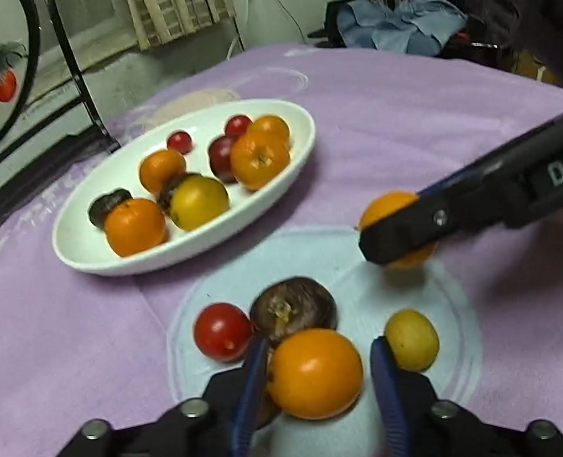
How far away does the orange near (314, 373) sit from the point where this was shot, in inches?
Roughly 4.5 inches

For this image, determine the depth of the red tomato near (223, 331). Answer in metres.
Roughly 0.152 metres

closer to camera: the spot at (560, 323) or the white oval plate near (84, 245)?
The spot at (560, 323)

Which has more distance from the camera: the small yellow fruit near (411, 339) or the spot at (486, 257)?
The spot at (486, 257)

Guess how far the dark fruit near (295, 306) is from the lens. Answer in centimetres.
Roughly 15.5 centimetres

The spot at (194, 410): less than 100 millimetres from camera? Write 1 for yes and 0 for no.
1

